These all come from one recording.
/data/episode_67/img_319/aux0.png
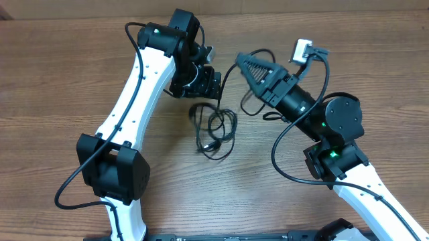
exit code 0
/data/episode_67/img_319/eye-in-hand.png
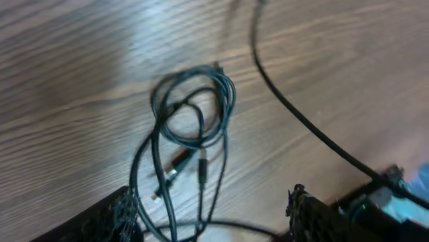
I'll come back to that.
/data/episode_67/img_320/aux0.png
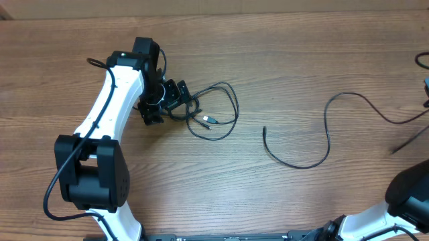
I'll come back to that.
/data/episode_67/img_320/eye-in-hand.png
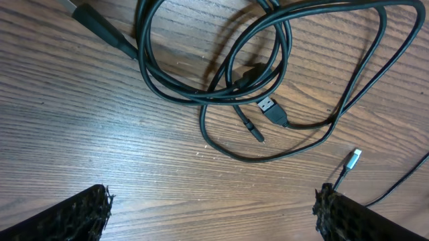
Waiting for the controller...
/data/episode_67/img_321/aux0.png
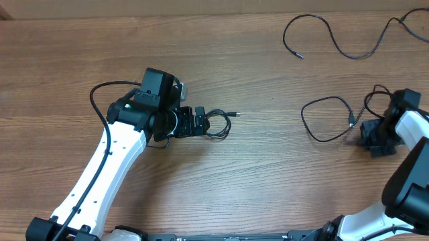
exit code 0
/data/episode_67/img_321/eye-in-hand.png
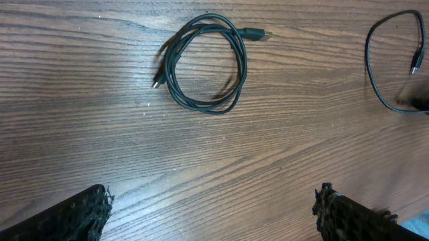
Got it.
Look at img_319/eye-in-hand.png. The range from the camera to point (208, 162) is 0.300 metres.
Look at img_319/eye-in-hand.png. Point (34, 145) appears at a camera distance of 0.214 metres.
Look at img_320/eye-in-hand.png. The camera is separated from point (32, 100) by 0.142 metres.
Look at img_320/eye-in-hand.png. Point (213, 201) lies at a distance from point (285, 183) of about 0.101 metres.
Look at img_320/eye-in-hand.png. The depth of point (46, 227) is 0.063 metres.
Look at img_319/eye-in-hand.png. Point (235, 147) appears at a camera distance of 0.310 metres.
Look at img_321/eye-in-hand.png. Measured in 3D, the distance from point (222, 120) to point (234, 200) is 0.116 metres.
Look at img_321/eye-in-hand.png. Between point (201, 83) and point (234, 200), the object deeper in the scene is point (234, 200).
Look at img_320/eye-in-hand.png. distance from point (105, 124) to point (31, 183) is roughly 0.082 metres
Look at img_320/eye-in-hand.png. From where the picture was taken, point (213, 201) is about 0.264 metres away.
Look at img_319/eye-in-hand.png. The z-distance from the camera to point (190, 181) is 0.300 metres.
